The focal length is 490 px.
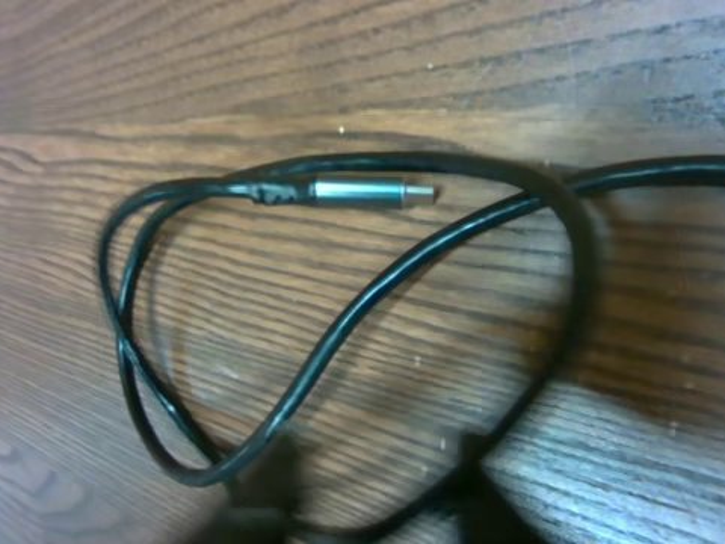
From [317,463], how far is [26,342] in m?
0.179

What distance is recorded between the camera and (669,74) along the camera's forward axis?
9.4 cm

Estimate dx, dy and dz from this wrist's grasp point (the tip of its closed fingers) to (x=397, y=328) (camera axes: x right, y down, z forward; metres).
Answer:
(0.006, -0.019, 0.039)

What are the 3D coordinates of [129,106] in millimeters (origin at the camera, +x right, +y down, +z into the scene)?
(-86, -61, 182)

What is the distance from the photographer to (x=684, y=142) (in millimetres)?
94

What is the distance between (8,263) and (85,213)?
0.248 feet

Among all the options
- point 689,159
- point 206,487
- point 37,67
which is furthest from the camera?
point 37,67

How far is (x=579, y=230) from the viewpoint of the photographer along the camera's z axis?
0.104 m

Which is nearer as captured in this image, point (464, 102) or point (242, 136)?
point (464, 102)

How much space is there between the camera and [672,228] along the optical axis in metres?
0.096

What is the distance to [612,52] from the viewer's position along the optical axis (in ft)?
0.322

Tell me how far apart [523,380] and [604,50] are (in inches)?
2.95

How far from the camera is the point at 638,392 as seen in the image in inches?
4.07

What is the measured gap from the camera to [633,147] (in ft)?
0.322

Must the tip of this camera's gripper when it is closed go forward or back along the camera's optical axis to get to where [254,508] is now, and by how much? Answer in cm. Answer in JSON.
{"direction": "back", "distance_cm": 2.7}

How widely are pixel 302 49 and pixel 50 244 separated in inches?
6.18

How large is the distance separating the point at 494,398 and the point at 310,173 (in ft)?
0.254

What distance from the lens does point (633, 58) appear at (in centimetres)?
9.6

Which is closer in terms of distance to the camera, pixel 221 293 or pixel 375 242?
pixel 375 242

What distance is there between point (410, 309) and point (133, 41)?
140 mm

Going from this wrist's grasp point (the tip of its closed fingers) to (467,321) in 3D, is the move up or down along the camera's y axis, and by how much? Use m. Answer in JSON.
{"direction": "up", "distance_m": 0.022}

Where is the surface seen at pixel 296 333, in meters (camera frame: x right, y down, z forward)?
(-0.020, 0.019, 0.153)

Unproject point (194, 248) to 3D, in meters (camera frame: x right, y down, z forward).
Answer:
(-0.058, -0.008, 0.173)

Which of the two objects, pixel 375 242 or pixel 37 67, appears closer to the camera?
pixel 375 242

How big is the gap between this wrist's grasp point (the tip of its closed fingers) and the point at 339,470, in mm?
62

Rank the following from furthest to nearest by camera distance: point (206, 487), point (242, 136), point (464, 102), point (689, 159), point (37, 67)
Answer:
point (37, 67), point (206, 487), point (242, 136), point (464, 102), point (689, 159)

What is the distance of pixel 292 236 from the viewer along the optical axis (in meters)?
0.149
